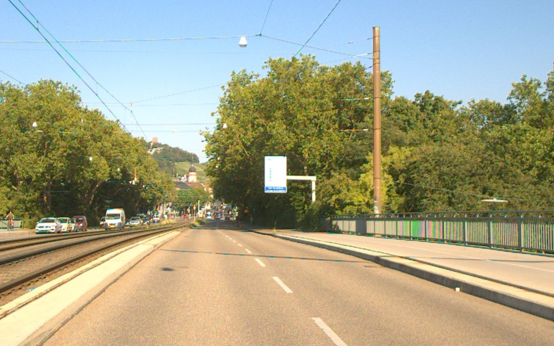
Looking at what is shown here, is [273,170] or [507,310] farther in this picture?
[273,170]

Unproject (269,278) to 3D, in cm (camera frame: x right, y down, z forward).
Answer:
(-15, 206, 1548)

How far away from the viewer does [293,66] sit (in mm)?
69607

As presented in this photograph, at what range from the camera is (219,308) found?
420 inches

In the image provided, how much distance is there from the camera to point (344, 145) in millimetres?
68293

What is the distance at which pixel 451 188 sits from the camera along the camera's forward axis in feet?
179

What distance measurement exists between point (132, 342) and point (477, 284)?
7657 millimetres

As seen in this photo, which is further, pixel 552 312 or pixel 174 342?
pixel 552 312

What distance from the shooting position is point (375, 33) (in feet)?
143

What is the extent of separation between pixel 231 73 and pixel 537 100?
2912cm

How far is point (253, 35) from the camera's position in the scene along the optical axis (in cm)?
2971

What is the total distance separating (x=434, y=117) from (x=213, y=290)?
58506 mm

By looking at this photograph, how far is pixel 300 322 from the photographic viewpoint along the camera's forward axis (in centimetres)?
962

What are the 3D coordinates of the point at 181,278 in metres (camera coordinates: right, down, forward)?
(-1.90, 2.02, 15.04)

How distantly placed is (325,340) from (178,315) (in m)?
2.44

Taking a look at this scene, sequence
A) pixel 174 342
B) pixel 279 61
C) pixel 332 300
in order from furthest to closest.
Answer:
1. pixel 279 61
2. pixel 332 300
3. pixel 174 342

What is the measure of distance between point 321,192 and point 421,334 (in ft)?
167

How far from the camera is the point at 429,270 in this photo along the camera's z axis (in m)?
16.5

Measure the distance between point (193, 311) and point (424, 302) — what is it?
153 inches

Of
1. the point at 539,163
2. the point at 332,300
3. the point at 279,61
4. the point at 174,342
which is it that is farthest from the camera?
the point at 279,61

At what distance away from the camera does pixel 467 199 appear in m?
49.0

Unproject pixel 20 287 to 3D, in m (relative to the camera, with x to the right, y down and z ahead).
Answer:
(-4.31, 1.83, 12.46)
